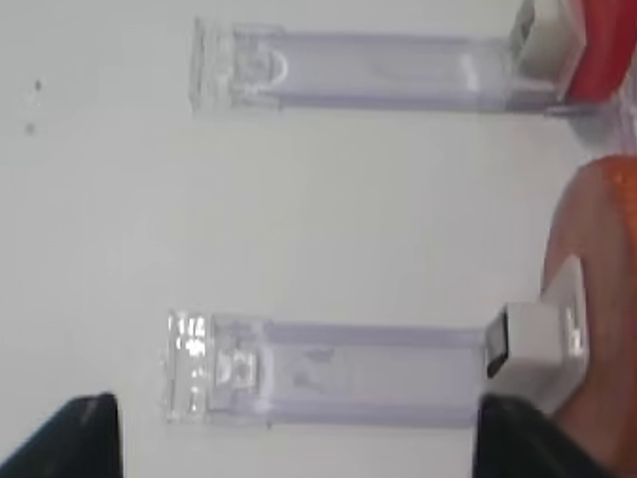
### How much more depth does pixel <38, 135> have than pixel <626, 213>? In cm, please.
About 11.5 cm

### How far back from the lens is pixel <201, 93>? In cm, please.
About 37.0 cm

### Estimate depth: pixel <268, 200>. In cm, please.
About 35.0 cm

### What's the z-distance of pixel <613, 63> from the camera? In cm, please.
About 32.1 cm

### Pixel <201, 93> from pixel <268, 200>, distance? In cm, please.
About 5.5 cm

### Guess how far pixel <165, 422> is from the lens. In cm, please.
About 31.2 cm

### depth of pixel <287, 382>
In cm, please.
About 31.9 cm

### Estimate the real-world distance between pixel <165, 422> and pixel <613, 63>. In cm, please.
About 19.5 cm

